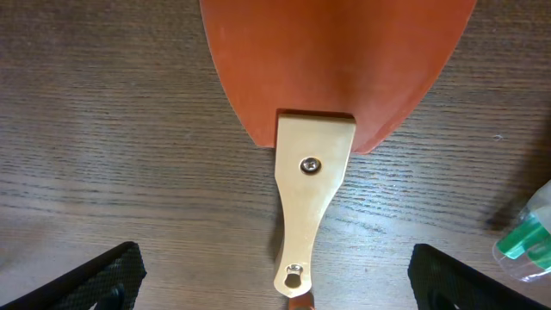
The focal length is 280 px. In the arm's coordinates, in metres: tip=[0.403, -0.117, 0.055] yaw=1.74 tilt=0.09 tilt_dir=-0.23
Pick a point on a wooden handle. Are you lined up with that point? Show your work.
Wooden handle: at (314, 137)
Where the gripper would land: (276, 177)
Gap right in the image ≈ 0.017 m
Gap up in the image ≈ 0.022 m
Image right, in the arm's axes = (cos(yaw), sin(yaw)) = (cos(1.74), sin(1.74)) = (-0.168, 0.986)
Image up, in the arm's axes = (-sin(yaw), cos(yaw)) = (-0.986, -0.168)
Move = gap right × image right + gap up × image up = 0.017 × (-0.168, 0.986) + 0.022 × (-0.986, -0.168) = (-0.025, 0.013) m
Target = tip + move = (0.403, -0.117) + (-0.025, 0.013) = (0.378, -0.104) m
Length of the move = √((-0.025)² + 0.013²) = 0.028 m
Lined up (within 0.02 m)? 0.028 ≥ 0.02, so no
